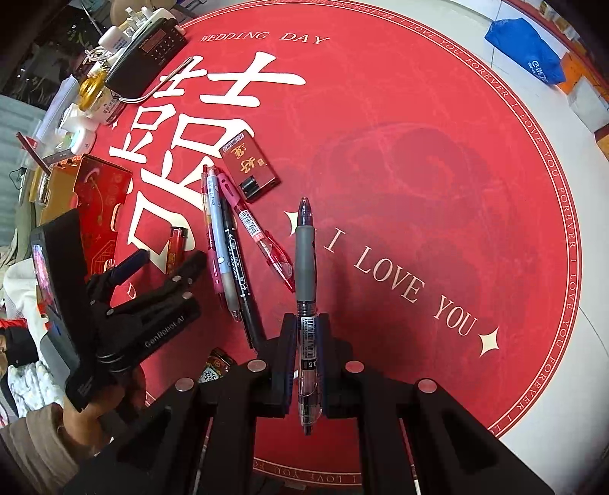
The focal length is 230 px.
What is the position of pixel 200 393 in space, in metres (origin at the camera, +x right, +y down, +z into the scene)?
(-0.035, 0.044, 0.062)

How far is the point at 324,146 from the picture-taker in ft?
0.608

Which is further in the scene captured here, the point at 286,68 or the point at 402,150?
the point at 286,68

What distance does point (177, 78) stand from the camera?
0.242 metres

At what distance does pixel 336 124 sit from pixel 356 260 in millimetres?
122

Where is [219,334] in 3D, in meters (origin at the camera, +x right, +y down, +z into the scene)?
(-0.082, 0.070, 0.203)

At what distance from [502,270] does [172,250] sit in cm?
30.6

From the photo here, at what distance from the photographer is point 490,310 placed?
149 millimetres

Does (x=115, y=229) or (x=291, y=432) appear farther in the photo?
(x=115, y=229)

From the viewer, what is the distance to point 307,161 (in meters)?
0.188

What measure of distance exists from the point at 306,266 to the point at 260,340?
99 millimetres

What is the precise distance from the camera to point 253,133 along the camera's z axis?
0.662 ft

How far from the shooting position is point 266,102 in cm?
20.1

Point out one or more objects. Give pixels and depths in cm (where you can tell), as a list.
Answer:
- grey-grip black pen [305,274]: 12.1 cm
- gold-lidded jar [93,88]
- black radio [147,53]
- blue bag [527,50]

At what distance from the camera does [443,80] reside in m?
0.158

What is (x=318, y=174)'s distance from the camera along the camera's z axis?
0.609ft

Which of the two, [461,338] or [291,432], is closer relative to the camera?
[461,338]

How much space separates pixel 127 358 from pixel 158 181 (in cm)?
21.5
